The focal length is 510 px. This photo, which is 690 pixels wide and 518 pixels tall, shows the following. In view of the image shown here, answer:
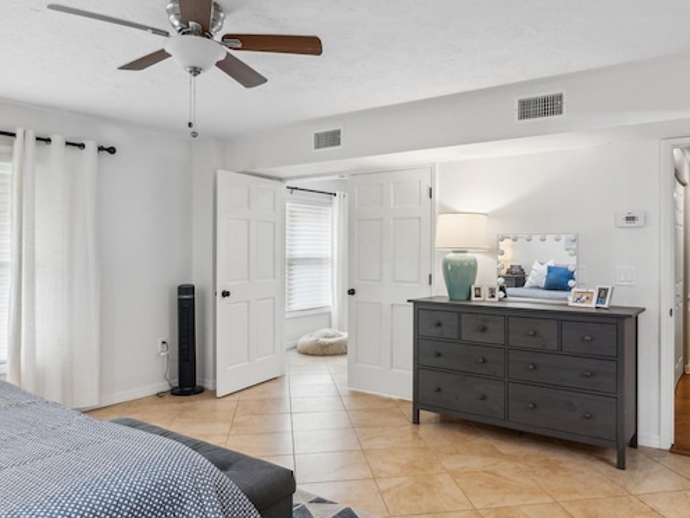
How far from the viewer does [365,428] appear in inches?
150

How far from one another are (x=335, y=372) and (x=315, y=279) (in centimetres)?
203

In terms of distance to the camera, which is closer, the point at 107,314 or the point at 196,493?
the point at 196,493

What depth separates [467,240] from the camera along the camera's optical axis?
151 inches

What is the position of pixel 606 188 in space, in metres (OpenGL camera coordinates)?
(1.84, 0.50, -3.47)

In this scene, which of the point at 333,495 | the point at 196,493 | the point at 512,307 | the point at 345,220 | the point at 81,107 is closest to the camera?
the point at 196,493

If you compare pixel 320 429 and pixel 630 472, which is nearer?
pixel 630 472

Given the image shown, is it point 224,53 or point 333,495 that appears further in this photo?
point 333,495

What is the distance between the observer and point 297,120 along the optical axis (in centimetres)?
429

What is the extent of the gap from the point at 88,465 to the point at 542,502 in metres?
2.17

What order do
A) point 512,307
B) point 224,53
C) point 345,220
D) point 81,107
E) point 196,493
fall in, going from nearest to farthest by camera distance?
point 196,493 < point 224,53 < point 512,307 < point 81,107 < point 345,220

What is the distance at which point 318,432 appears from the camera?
3.74m

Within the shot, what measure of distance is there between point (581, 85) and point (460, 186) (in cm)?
131

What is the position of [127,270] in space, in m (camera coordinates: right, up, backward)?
(-1.90, -0.10, -4.62)

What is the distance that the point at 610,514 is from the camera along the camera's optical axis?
2.47 m

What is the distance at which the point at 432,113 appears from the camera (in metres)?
3.73

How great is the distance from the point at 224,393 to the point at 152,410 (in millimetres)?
609

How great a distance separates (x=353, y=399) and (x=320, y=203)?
342cm

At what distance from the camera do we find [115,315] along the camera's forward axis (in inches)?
179

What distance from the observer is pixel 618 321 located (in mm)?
2968

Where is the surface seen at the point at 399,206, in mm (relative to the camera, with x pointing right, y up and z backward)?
(487, 471, -4521)

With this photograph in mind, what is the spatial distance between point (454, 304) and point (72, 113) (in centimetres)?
338

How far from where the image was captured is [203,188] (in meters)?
5.02
